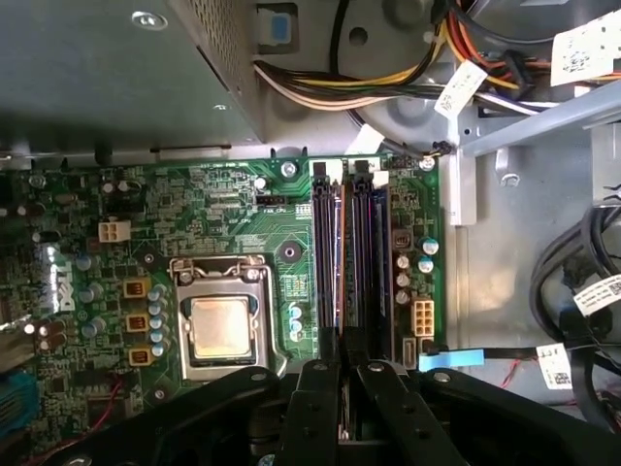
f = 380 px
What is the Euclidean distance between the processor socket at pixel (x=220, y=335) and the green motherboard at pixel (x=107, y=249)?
Approx. 7.5cm.

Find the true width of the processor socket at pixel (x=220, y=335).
Approx. 3.1cm.

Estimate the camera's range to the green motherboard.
Approx. 20.2cm.

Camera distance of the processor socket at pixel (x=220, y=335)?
Approx. 20.1cm.

